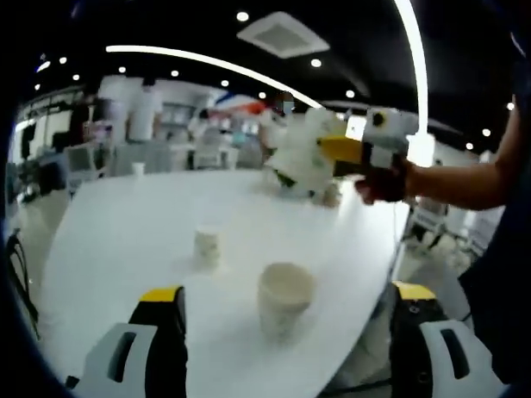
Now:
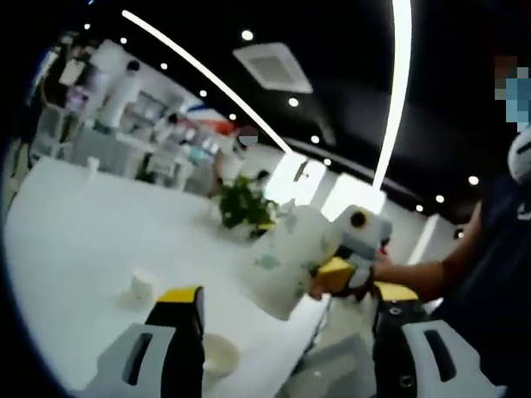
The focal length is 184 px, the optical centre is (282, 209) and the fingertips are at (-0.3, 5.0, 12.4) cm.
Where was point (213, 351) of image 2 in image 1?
[285, 280]
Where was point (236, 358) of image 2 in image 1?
[312, 285]
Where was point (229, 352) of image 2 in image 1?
[303, 277]
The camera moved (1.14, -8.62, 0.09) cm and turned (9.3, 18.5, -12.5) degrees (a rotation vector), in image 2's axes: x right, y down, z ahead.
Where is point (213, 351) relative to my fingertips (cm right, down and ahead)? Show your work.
Same point in image 1: (285, 280)
Lens distortion: too large to triangulate
Depth ~ 19.2 cm
Right of the camera ~ -10.0 cm
Down from the camera ~ 20.3 cm
From the fingertips = (right, down, depth) - fingertips = (-10.0, 20.3, 19.2) - (-0.3, 5.0, 12.4) = (-9.7, 15.3, 6.8) cm
Between the fingers? no
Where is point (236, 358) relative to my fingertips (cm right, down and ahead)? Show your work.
Same point in image 1: (312, 285)
Lens distortion: too large to triangulate
Depth ~ 19.3 cm
Right of the camera ~ -6.6 cm
Down from the camera ~ 21.4 cm
From the fingertips = (right, down, depth) - fingertips = (-6.6, 21.4, 19.3) - (-0.3, 5.0, 12.4) = (-6.3, 16.4, 6.9) cm
Between the fingers? no
